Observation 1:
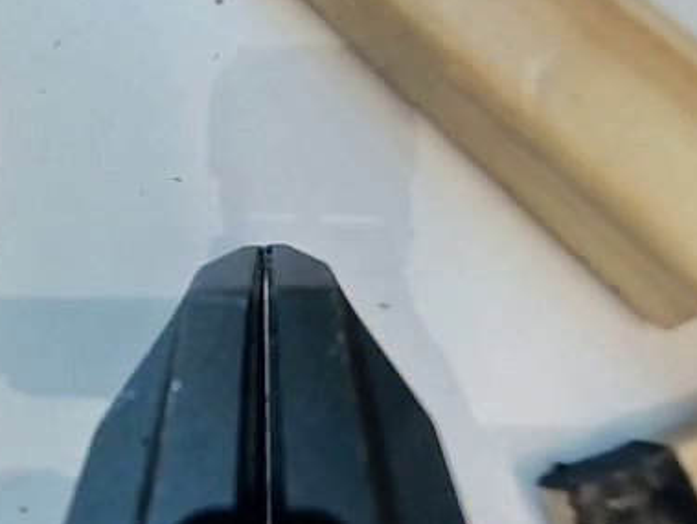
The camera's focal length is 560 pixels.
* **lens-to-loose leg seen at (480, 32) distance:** 10 centimetres.
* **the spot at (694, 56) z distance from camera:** 10 centimetres.
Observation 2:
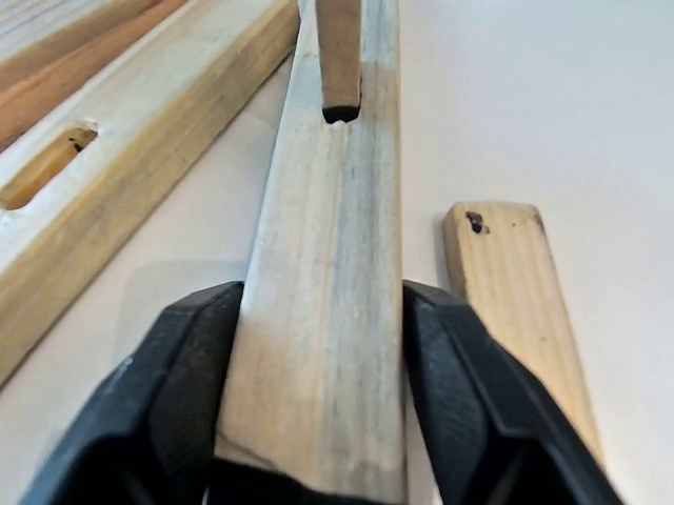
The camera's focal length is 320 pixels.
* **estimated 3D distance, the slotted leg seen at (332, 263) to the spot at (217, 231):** 5 centimetres.
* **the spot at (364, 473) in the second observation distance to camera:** 7 centimetres.
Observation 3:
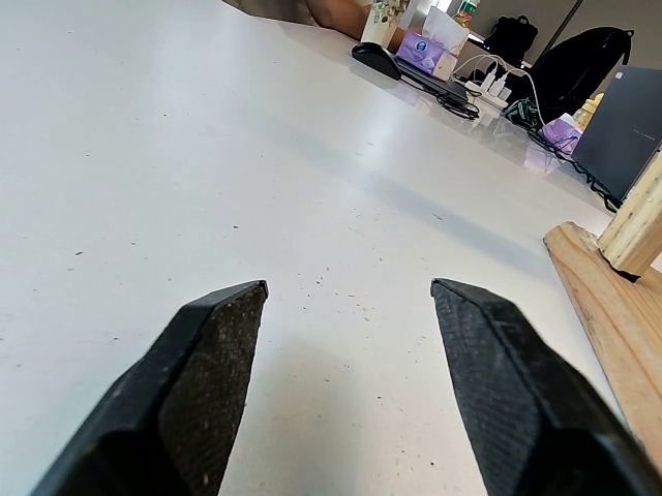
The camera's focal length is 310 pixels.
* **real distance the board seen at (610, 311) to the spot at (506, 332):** 18 centimetres.
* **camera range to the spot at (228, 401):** 7 centimetres.
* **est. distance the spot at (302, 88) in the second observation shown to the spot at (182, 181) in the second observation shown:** 6 centimetres.
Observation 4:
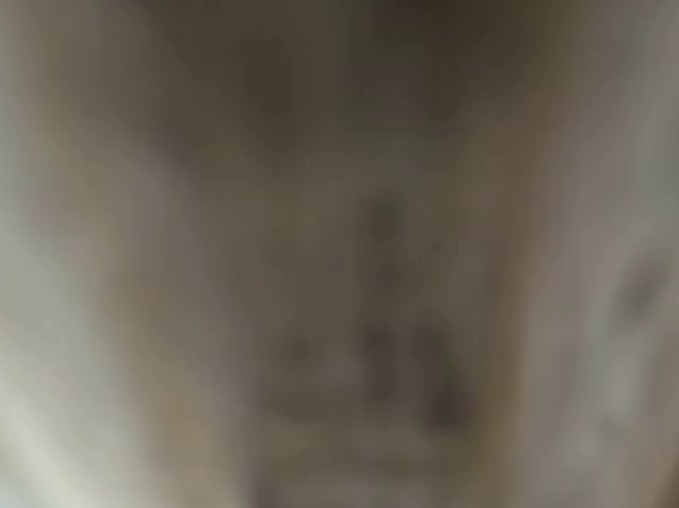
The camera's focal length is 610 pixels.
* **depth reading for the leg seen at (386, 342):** 4 centimetres.
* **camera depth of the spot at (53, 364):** 4 centimetres.
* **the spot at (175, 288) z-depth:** 4 centimetres.
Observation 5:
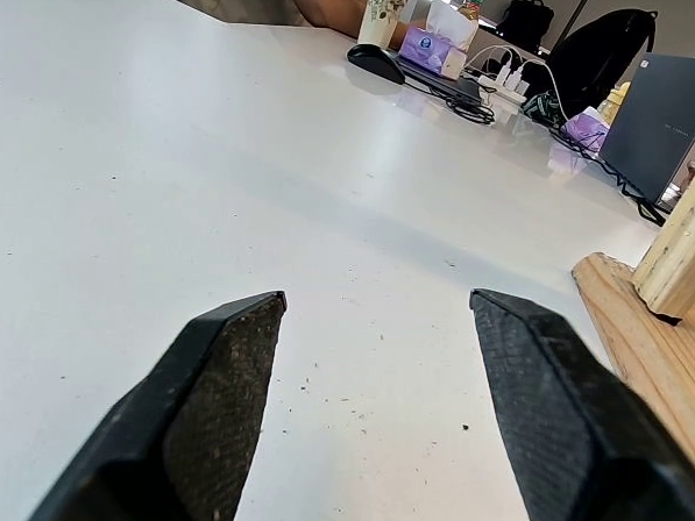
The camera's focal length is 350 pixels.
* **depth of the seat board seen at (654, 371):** 16 centimetres.
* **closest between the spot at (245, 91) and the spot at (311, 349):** The spot at (311, 349).
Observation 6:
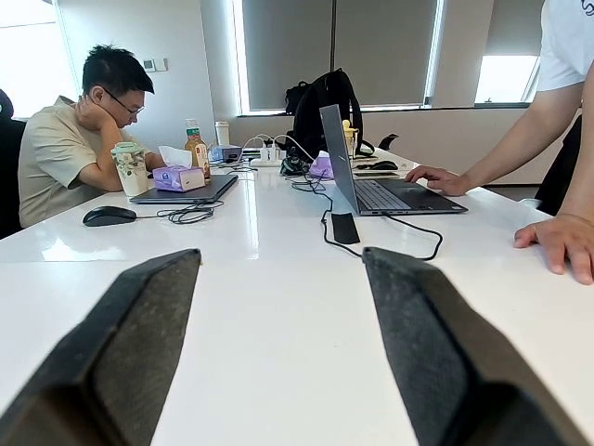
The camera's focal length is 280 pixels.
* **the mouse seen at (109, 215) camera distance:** 63 centimetres.
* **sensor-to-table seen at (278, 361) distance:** 28 centimetres.
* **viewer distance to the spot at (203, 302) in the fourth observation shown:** 4 centimetres.
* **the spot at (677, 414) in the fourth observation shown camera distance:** 4 centimetres.
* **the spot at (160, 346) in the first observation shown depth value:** 7 centimetres.
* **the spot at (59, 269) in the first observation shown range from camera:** 11 centimetres.
